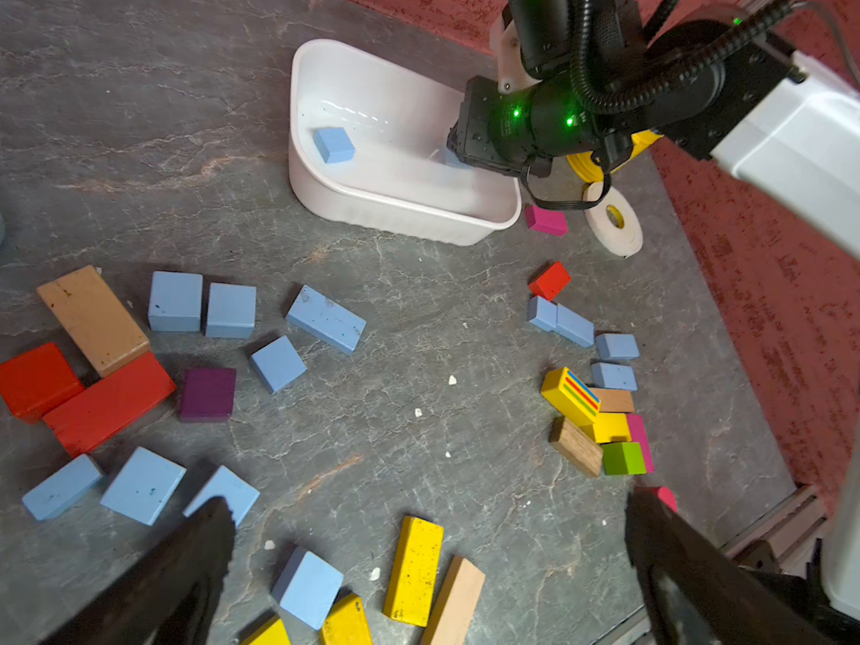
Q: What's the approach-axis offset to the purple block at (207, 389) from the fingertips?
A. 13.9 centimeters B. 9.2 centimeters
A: A
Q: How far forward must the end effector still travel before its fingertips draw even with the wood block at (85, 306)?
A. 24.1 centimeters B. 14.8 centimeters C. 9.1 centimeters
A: B
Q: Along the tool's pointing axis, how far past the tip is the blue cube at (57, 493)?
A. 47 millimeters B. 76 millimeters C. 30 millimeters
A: B
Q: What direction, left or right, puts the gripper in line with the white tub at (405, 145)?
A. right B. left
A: B
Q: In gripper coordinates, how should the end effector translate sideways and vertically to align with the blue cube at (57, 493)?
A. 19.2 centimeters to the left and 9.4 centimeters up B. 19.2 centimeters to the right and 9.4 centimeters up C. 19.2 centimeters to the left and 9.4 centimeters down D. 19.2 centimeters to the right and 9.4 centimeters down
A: C
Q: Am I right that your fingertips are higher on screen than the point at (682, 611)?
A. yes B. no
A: A
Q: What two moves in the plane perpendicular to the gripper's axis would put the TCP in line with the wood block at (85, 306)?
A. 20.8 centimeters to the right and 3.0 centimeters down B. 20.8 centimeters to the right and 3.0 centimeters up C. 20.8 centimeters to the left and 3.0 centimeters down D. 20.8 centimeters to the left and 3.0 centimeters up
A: C
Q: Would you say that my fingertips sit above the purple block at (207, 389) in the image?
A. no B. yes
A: A
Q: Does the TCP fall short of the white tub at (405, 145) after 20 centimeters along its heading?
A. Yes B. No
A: A
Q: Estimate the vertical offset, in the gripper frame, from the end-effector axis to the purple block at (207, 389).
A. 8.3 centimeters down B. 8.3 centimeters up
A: A
